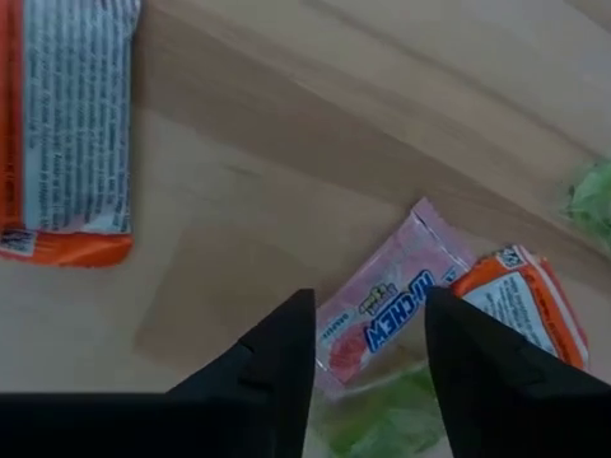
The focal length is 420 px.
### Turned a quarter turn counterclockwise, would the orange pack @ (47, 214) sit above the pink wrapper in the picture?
No

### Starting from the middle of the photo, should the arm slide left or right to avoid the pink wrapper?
Left

